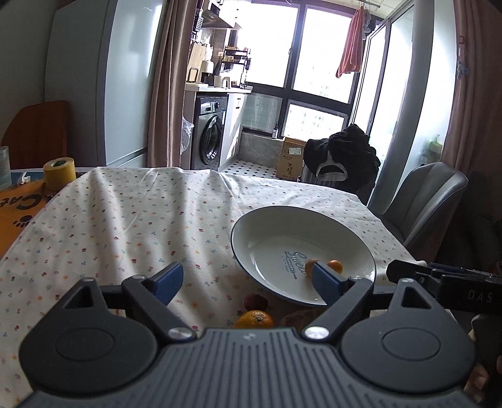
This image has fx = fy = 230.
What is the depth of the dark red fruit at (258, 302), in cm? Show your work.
Real span ≈ 2.6 cm
Endpoints: (243, 302), (268, 302)
Span in the image = 268 − 243 = 25 px
Depth = focal length × real span ÷ span in the image = 230 × 2.6 ÷ 25 = 23.9 cm
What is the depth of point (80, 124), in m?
0.795
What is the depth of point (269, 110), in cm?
278.9
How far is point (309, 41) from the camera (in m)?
2.177
